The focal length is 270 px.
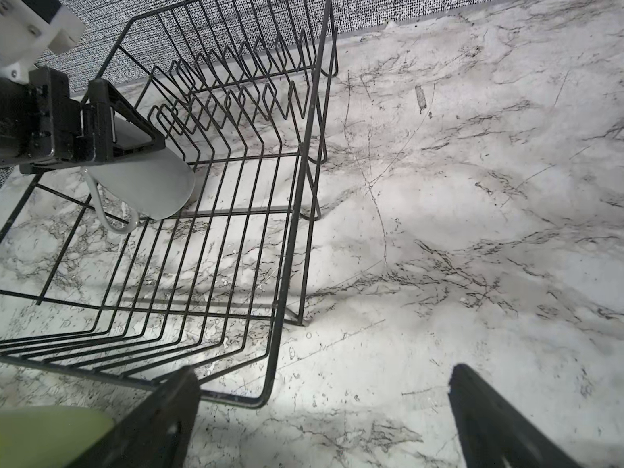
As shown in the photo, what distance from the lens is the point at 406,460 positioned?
20.8 cm

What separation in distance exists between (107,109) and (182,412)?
0.803 ft

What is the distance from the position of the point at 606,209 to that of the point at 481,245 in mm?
109

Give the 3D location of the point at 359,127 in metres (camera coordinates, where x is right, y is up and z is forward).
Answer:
(0.064, 0.134, 0.360)

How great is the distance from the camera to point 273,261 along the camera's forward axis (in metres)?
0.317

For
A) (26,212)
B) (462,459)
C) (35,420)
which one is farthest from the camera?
(26,212)

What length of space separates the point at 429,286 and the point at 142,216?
418 mm

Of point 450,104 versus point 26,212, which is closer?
point 450,104

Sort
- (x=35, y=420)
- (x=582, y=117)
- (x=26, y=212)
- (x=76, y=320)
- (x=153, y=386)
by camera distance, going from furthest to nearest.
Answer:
(x=26, y=212) → (x=76, y=320) → (x=582, y=117) → (x=35, y=420) → (x=153, y=386)

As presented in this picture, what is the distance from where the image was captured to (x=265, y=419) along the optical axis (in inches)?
9.94

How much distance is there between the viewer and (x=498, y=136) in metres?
0.291

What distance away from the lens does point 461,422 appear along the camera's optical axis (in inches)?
3.48

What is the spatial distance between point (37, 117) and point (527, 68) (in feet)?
1.630

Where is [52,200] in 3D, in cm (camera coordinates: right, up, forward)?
(-48.2, 5.8, 52.3)

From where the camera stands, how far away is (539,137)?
0.906ft

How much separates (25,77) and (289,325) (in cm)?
29.2

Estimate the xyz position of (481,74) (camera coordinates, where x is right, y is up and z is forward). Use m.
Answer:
(0.216, 0.190, 0.332)

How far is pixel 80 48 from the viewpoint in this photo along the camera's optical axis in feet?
1.909

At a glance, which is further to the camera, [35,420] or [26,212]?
[26,212]

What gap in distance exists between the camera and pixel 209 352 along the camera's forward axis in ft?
0.968

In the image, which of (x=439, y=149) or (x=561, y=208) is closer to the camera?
(x=561, y=208)

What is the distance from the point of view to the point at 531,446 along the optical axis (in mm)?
61

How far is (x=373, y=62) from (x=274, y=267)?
0.323 m
